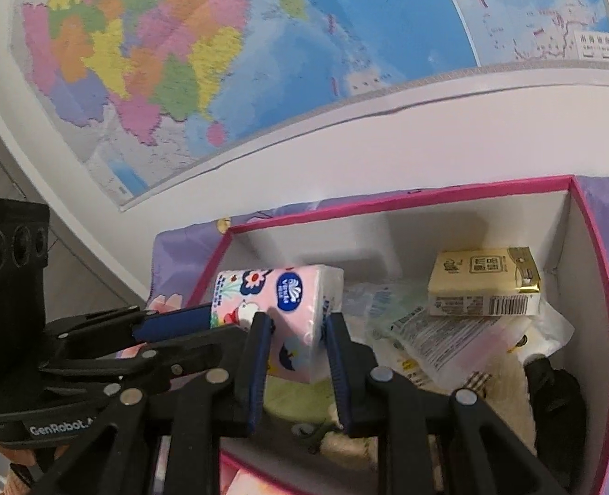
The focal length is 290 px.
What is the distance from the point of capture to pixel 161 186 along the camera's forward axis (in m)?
0.448

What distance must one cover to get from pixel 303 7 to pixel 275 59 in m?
0.056

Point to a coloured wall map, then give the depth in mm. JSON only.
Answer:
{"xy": [260, 53], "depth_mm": 202}

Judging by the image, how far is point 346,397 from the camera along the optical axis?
0.074 m

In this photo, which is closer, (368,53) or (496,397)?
(496,397)

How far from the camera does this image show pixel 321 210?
20.6cm

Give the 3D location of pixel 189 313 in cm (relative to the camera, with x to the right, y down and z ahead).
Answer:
(-6.8, 3.9, 15.6)

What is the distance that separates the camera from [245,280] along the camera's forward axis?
0.479 ft

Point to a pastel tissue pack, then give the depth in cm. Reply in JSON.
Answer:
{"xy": [293, 326], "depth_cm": 12.2}

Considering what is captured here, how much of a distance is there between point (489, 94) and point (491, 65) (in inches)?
0.92

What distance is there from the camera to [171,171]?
400 mm

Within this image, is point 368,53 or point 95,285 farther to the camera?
point 95,285

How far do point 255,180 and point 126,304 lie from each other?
1.317 metres

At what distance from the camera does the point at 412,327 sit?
0.575 feet

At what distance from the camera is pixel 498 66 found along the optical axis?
0.132 meters

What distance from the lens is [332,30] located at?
16.6 cm

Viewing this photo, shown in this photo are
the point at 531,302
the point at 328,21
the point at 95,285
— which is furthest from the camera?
the point at 95,285

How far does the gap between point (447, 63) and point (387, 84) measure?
51mm

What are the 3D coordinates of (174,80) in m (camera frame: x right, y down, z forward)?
(-0.144, -0.188, 0.256)
